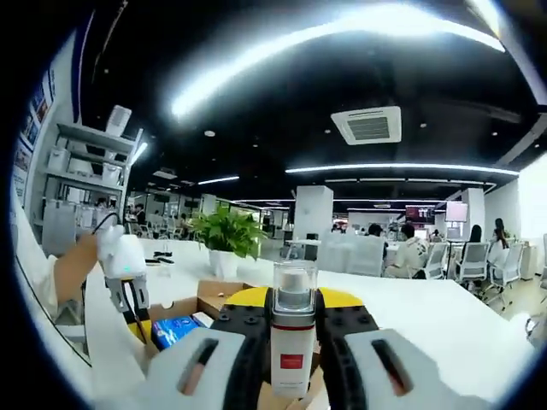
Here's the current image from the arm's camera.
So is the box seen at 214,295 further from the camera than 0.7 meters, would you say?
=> no
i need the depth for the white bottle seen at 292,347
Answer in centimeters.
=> approximately 8.7 centimeters
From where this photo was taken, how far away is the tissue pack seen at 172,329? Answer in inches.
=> approximately 8.3 inches
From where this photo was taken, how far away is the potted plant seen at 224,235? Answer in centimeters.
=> approximately 75.6 centimeters
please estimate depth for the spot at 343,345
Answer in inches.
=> approximately 2.0 inches
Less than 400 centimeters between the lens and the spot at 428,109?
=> yes
